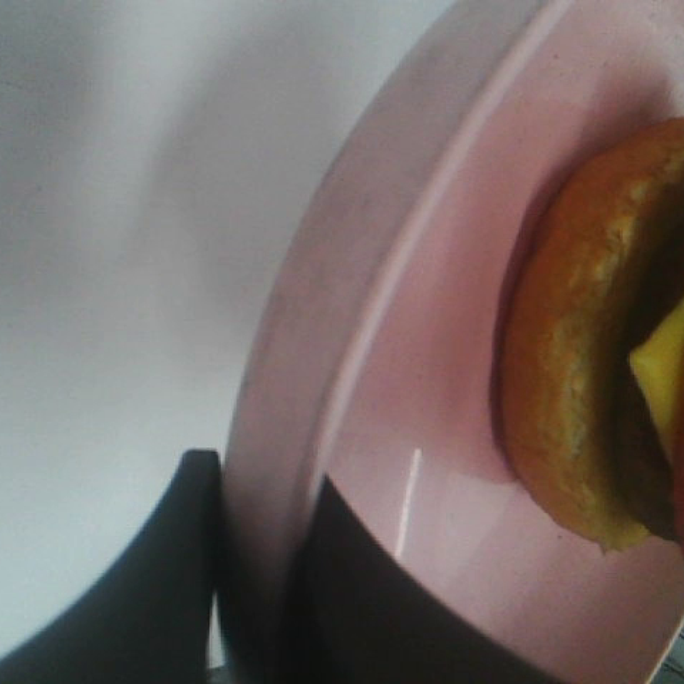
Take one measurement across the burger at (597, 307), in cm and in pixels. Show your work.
Real size: about 8.6 cm
Edge pixels: (597, 156), (597, 543)
Apparent size = 543 - 156 = 387 px
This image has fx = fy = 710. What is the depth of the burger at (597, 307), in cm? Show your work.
Distance from the camera = focal length * real size / apparent size = 710 * 8.6 / 387 = 15.8 cm
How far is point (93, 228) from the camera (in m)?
0.184
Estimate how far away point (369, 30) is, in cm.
23.0
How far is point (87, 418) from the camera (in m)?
0.195
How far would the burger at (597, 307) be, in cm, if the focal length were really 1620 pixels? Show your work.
Distance from the camera = focal length * real size / apparent size = 1620 * 8.6 / 387 = 36.0 cm
